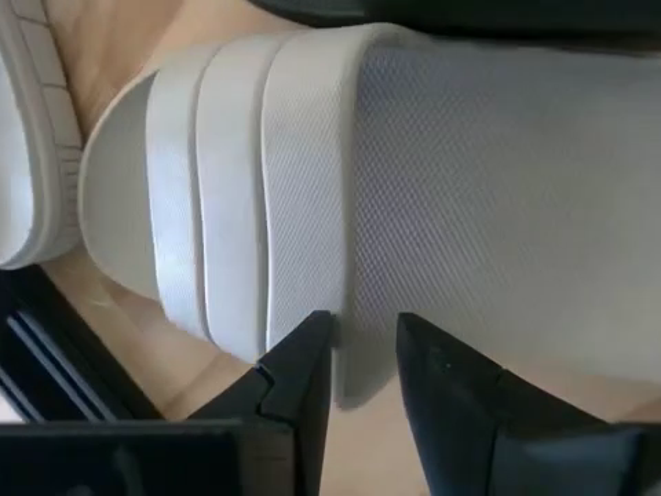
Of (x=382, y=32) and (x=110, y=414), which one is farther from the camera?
(x=110, y=414)

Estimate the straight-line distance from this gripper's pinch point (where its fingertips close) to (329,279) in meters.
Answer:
0.02

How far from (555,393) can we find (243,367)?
137 millimetres

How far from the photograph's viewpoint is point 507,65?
0.376ft

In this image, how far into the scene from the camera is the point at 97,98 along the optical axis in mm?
195

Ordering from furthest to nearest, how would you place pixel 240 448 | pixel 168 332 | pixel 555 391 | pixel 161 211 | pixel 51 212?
pixel 168 332 → pixel 51 212 → pixel 555 391 → pixel 161 211 → pixel 240 448

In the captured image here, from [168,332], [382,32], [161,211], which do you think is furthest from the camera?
[168,332]

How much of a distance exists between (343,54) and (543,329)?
9.7cm

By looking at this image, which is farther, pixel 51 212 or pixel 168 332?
pixel 168 332

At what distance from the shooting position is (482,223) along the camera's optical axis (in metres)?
0.13

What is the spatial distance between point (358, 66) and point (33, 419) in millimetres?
276

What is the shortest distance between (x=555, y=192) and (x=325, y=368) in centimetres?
8.1

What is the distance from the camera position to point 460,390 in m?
0.07

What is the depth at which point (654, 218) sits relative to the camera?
115 millimetres

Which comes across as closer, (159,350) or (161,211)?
(161,211)

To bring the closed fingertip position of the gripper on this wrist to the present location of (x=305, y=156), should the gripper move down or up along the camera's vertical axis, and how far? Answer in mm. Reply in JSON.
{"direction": "up", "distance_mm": 42}

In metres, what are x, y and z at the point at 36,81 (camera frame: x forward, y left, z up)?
(0.181, 0.122, 0.069)

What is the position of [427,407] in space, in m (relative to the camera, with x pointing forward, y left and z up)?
(0.083, -0.018, -0.030)

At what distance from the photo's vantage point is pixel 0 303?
0.708 ft

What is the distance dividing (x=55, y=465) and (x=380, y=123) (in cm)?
10.3

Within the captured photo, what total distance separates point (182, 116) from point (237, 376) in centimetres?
14.2

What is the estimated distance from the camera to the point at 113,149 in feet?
0.56

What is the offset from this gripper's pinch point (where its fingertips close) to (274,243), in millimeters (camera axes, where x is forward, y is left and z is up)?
(8, 23, 21)

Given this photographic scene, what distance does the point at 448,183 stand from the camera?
0.12 m

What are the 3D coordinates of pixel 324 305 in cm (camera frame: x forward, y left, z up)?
(11.7, 0.2, -1.5)

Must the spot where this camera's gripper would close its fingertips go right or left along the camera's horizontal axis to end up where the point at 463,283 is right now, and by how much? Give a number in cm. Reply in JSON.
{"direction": "right", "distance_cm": 3.0}

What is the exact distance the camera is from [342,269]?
113 mm
